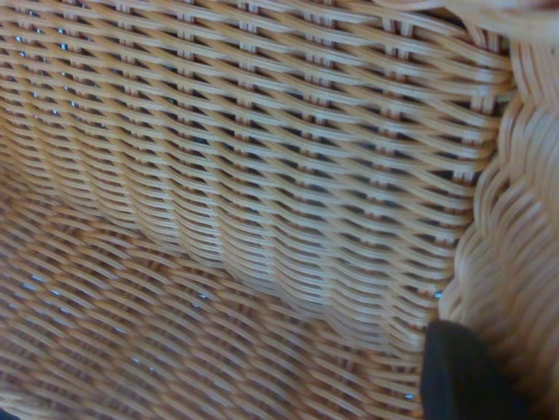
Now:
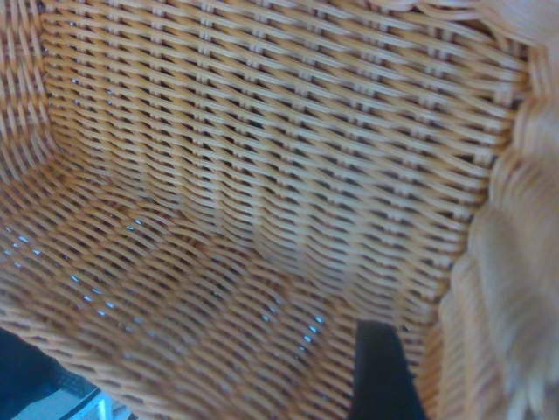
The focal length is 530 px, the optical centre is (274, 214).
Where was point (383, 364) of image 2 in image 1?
on the gripper
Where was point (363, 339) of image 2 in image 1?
on the gripper
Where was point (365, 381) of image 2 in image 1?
on the gripper
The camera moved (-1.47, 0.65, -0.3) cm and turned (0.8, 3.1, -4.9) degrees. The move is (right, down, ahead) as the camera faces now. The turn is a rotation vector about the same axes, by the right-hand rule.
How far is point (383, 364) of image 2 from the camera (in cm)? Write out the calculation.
In image 1: it moves with the camera, so can't triangulate
Estimated depth ≈ 10.1 cm
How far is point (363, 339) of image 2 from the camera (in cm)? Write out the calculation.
In image 1: it moves with the camera, so can't triangulate
Estimated depth ≈ 11.3 cm
